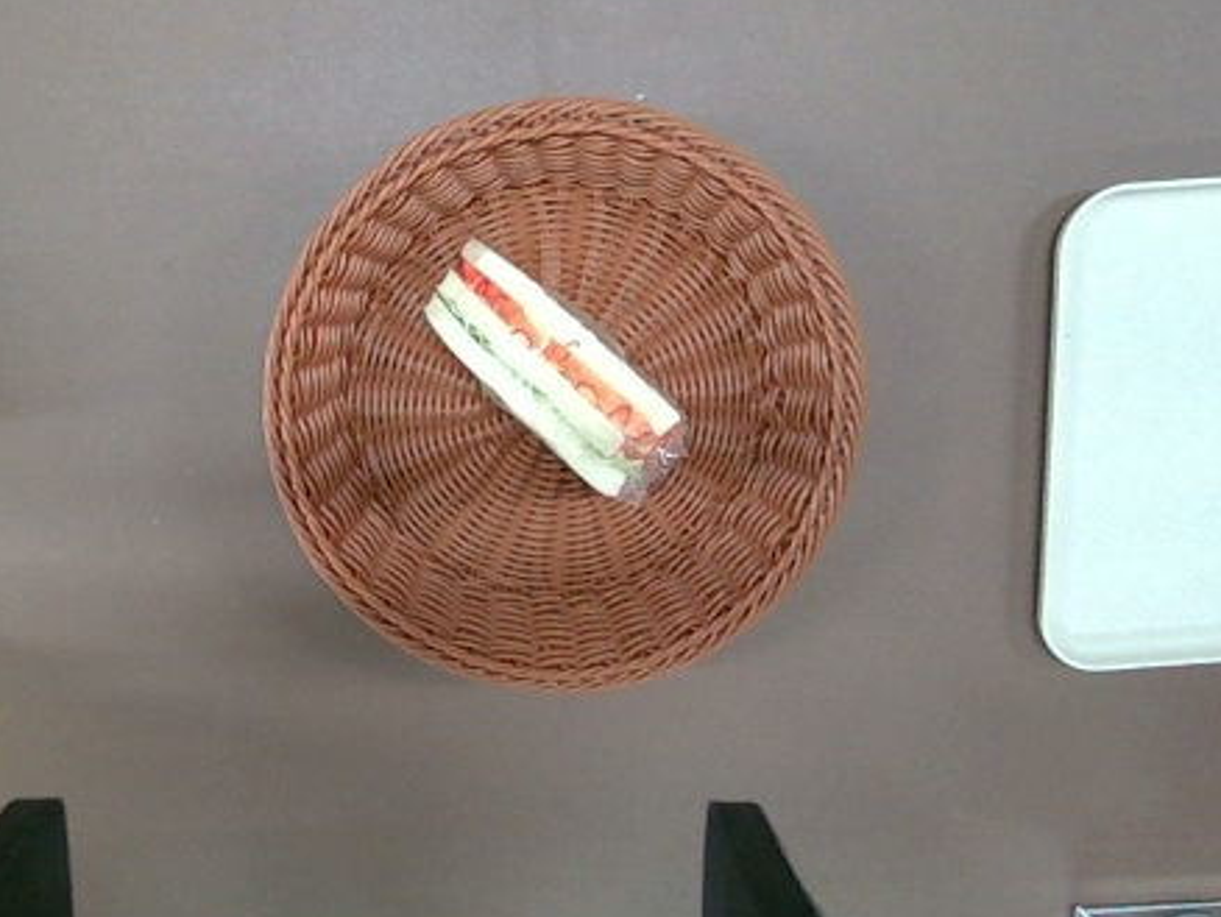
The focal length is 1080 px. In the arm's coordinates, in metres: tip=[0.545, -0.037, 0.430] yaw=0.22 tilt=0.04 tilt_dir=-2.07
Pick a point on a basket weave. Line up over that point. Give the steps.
Basket weave: at (441, 519)
Spot straight below the gripper: (467, 419)
Offset right in the picture ≈ -0.014 m
Offset up in the picture ≈ -0.055 m
Picture right, in the arm's axes = (cos(yaw), sin(yaw)) = (cos(0.22), sin(0.22)) = (0.976, 0.218)
Picture up, in the arm's axes = (-sin(yaw), cos(yaw)) = (-0.218, 0.976)
Move = offset right × picture right + offset up × picture up = -0.014 × (0.976, 0.218) + (-0.055) × (-0.218, 0.976) = (-0.002, -0.057) m
Target = tip + move = (0.545, -0.037) + (-0.002, -0.057) = (0.543, -0.094) m
Length of the move = √((-0.002)² + (-0.057)²) = 0.057 m
Lined up to begin with (within 0.02 m)? 0.057 ≥ 0.02, so no
